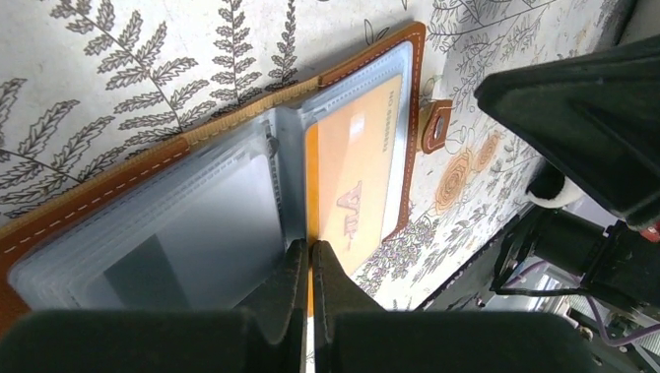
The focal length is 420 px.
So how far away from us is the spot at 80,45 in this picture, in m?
I'd estimate 0.080m.
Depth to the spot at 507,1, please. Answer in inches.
It's 8.3in away.
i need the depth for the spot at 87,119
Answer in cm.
About 8.6cm from the camera.
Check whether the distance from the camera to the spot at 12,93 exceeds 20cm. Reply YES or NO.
NO
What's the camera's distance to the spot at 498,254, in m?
Close to 0.436m.
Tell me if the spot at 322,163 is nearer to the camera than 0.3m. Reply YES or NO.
YES
